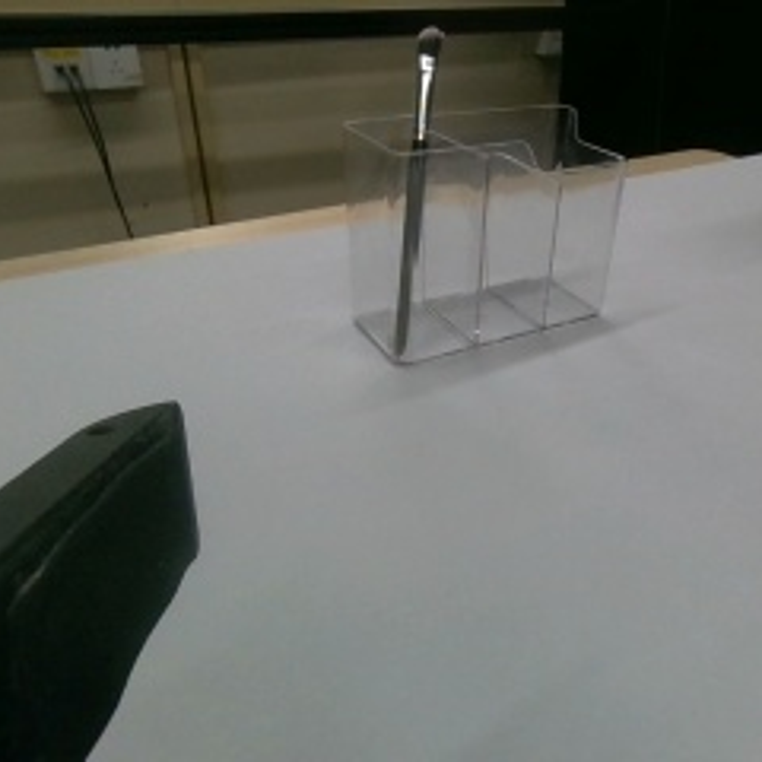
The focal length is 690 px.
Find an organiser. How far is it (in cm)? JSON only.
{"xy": [487, 223], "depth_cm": 30.8}
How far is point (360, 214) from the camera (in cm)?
32.4
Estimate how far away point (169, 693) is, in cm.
18.5
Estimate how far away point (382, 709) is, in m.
0.18
